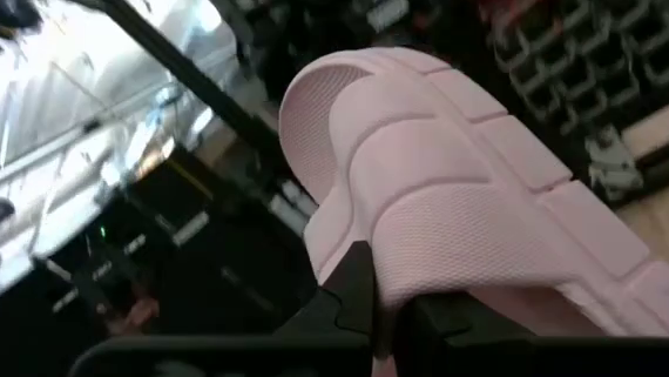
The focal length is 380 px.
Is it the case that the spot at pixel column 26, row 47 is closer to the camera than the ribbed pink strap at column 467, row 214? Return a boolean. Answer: false
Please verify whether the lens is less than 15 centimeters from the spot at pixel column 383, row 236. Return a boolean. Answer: true
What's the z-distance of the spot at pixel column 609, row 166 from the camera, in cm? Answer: About 67.3 centimeters.
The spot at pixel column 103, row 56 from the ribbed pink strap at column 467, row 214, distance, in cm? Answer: Roughly 372.7 centimeters in a straight line.
